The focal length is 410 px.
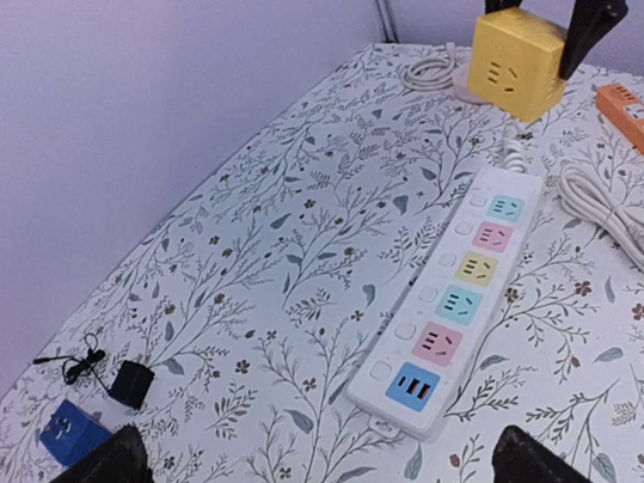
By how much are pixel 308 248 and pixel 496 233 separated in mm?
217

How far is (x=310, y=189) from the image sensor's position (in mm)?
561

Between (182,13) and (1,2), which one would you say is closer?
(1,2)

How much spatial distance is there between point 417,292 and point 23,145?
0.518 metres

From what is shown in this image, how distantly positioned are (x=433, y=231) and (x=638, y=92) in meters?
0.446

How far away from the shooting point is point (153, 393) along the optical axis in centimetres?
41.1

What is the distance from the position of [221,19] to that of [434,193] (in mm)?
441

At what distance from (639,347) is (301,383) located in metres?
0.317

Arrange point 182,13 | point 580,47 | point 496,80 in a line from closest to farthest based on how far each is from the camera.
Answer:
point 580,47 < point 496,80 < point 182,13

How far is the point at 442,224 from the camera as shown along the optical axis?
0.446m

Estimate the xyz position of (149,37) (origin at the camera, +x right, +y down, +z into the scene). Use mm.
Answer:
(-253, -301, 515)

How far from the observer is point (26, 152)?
0.439 metres

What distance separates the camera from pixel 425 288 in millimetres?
361

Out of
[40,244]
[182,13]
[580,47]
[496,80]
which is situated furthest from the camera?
[182,13]

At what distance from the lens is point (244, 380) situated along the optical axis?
39.0 cm

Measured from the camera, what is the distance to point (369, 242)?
462 mm

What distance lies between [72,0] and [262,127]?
0.406 m

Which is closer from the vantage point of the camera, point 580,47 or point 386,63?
point 580,47

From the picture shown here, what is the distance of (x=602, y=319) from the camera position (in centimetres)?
30.7

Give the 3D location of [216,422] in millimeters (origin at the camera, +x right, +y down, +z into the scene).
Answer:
(-104, 179, 367)

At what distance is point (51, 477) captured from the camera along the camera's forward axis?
1.198ft

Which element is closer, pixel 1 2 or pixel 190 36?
pixel 1 2

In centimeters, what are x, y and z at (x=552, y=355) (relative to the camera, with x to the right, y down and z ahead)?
(20.0, 9.8, 30.6)
